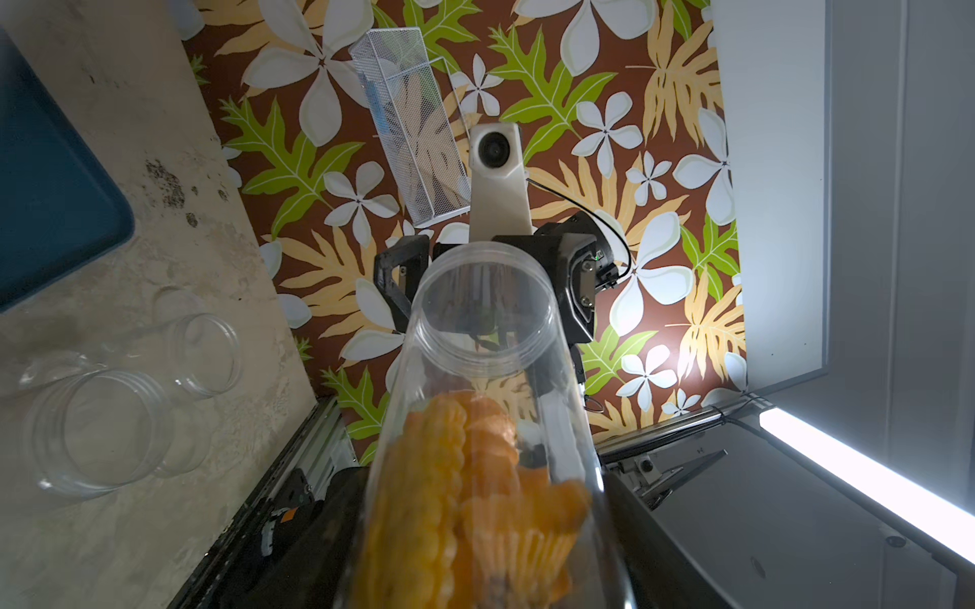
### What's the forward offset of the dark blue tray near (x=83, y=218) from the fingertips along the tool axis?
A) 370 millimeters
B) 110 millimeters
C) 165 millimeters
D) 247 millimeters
D) 247 millimeters

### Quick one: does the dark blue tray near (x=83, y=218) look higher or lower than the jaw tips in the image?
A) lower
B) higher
B) higher

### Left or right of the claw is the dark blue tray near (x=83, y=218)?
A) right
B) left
B) left

